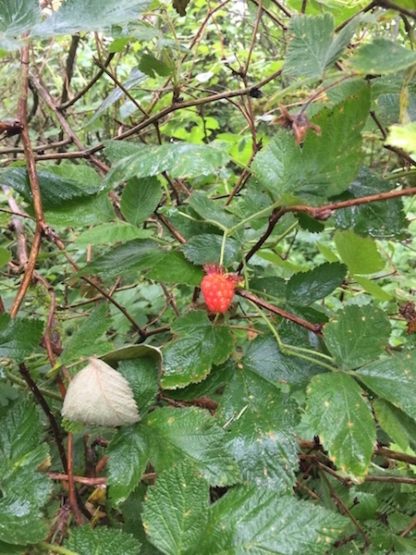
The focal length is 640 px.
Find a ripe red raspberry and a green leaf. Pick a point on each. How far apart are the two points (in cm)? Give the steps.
Ripe red raspberry: at (218, 289), depth: about 32.8 cm
Green leaf: at (261, 429), depth: about 30.8 cm
Gap in the image plane: about 7.0 cm
Depth gap = 32.8 - 30.8 = 2.0 cm
Straight-line distance = sqrt(gap in the image plane^2 + depth gap^2) = sqrt(7.0^2 + 2.0^2) = 7.3 cm
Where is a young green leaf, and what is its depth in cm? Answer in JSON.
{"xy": [268, 524], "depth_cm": 27.1}
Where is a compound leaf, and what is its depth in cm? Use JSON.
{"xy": [342, 422], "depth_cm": 29.8}
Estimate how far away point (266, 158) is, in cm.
32.7
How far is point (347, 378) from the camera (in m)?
0.312
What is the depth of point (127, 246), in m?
0.376
